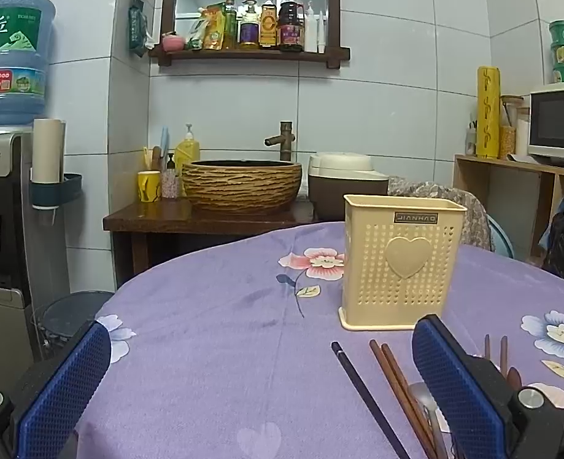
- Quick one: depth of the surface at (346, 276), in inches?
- Somewhere near 17.6 inches.
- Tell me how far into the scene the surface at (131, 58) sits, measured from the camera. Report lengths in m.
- Roughly 1.109 metres.
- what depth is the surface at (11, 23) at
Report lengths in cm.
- Looks like 69.0 centimetres.
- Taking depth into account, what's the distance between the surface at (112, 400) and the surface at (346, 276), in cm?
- Just about 29.3 centimetres.
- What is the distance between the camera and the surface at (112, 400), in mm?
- That's 283 millimetres.
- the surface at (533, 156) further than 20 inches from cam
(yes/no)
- Yes.
